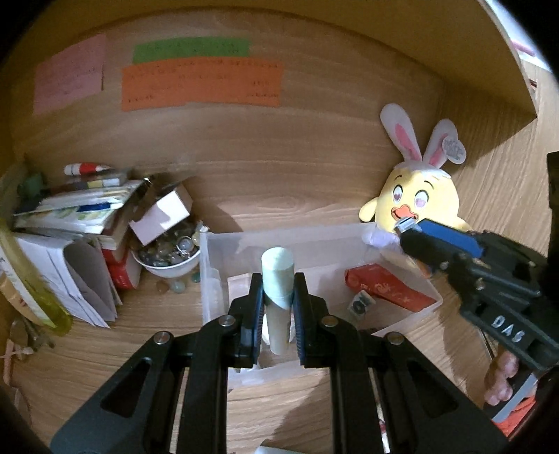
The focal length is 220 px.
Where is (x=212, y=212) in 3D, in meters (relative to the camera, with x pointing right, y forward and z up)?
(-0.101, 0.317, 0.021)

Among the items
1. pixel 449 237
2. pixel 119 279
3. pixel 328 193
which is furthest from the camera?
pixel 328 193

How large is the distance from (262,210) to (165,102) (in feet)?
0.72

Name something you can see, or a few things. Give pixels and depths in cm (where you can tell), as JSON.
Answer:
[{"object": "wooden counter", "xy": [104, 349]}, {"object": "pale green tube", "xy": [275, 279], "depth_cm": 9.6}, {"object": "clear plastic bin", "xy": [223, 244]}]

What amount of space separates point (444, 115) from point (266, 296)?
44.7cm

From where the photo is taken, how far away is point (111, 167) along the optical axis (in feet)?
0.73

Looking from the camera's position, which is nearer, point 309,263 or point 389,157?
point 309,263

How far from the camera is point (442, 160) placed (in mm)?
274

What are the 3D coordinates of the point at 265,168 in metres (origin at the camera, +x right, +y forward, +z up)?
(-0.021, 0.301, 0.082)

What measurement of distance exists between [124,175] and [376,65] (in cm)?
38.7

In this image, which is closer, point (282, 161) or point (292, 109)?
point (292, 109)

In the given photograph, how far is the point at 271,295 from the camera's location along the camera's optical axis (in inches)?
4.05

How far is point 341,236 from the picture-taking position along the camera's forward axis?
0.30 meters

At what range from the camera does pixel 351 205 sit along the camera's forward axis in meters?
0.39

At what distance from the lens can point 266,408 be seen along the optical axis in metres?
0.15

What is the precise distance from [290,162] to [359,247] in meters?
0.17

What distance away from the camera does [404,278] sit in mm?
257

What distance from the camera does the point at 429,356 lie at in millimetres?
199
